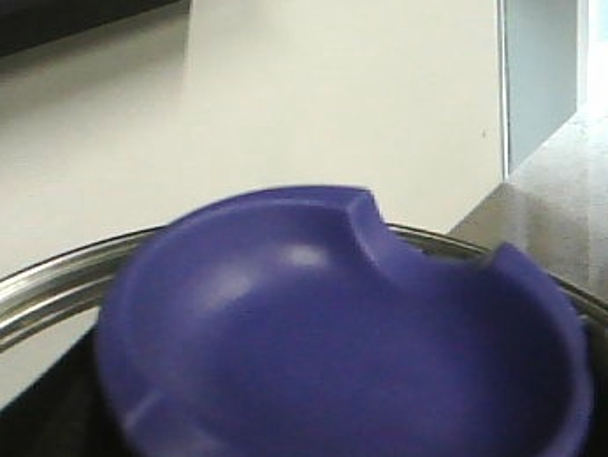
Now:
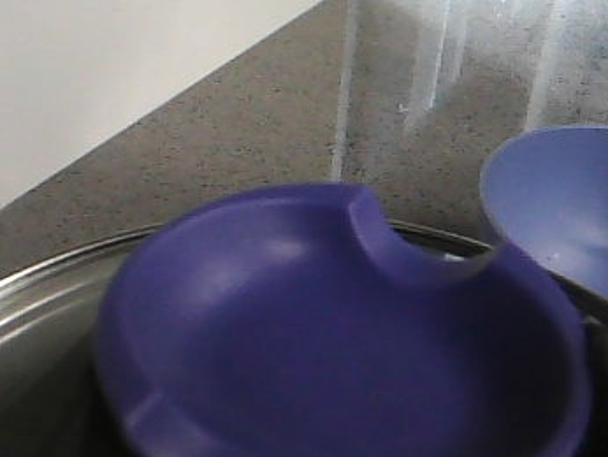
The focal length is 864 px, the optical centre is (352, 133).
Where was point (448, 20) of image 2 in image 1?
[593, 212]
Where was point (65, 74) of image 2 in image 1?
hidden
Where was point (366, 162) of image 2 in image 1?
hidden
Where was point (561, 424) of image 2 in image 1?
on the gripper
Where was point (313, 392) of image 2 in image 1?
moved
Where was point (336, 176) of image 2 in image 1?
hidden
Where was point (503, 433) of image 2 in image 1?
on the gripper
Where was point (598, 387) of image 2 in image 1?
on the gripper
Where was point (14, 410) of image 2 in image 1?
on the gripper
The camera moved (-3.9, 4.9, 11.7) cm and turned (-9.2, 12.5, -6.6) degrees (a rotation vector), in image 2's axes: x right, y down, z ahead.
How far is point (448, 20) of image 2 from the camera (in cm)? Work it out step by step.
In image 1: (593, 212)
Lens distortion: small
With the camera's turn undone = (593, 212) rotated by (9.2, -12.5, 6.6) degrees = (396, 88)
Parallax in y = 88 - 20 = 68 px
Pixels from centre = 88 - 133 = -45 px
Depth = (focal length × move down - pixels from centre × move ahead) / parallax = (864 × 4.9 - (-45) × 11.7) / 68 = (4233.6 - (-526.5)) / 68 = 4760.1 / 68 = 70.0 cm
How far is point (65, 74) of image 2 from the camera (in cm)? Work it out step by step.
In image 1: hidden, so can't triangulate
Depth ≈ 44.8 cm
